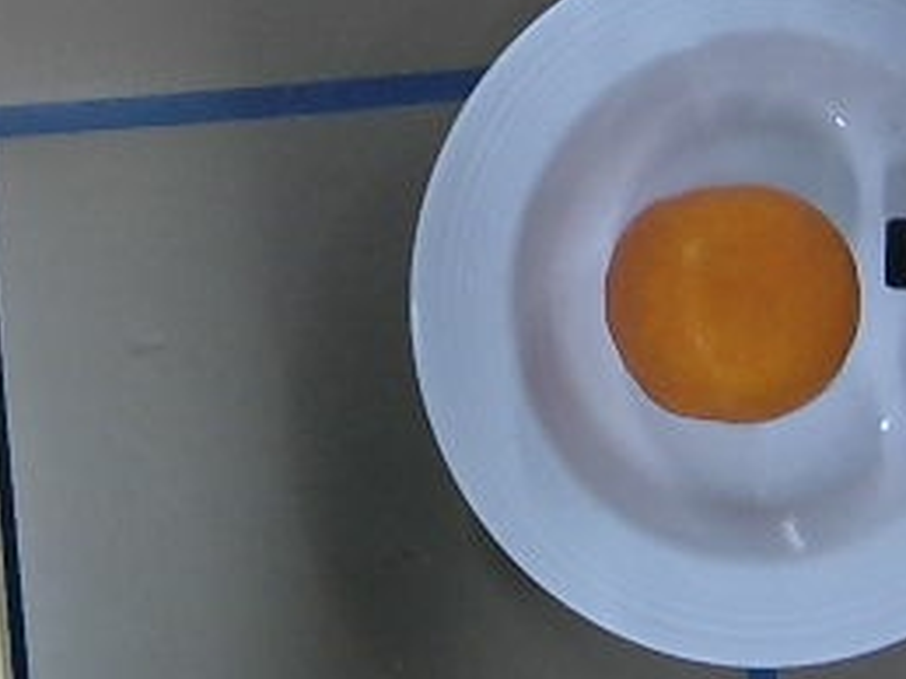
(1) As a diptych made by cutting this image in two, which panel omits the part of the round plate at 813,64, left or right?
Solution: Left.
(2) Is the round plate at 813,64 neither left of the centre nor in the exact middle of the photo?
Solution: Yes.
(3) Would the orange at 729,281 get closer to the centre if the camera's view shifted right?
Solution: Yes.
